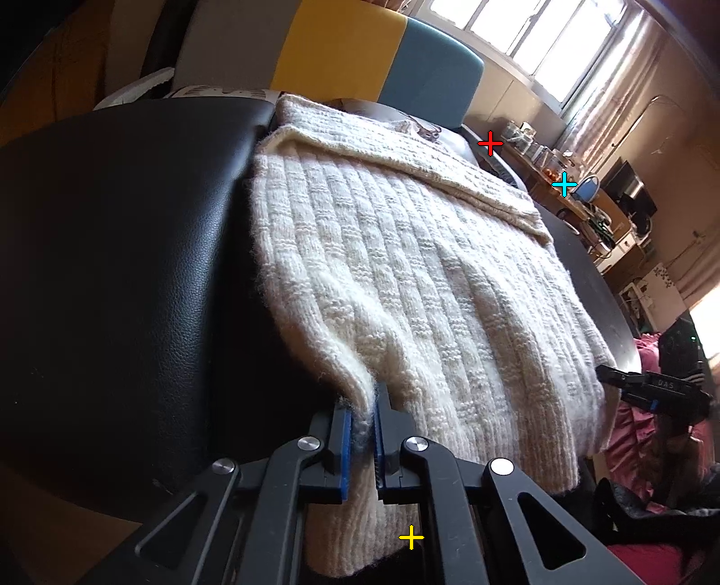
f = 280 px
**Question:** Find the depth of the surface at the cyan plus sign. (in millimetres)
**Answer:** Seen from the camera, the surface at the cyan plus sign lies at a depth of 1174 millimetres.

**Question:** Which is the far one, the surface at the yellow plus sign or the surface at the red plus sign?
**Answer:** Of the pair the surface at the yellow plus sign and the surface at the red plus sign, the one farther out is the surface at the red plus sign.

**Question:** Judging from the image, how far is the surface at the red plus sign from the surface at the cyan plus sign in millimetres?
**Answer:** Measured point to point, the surface at the red plus sign and the surface at the cyan plus sign are 518 millimetres apart.

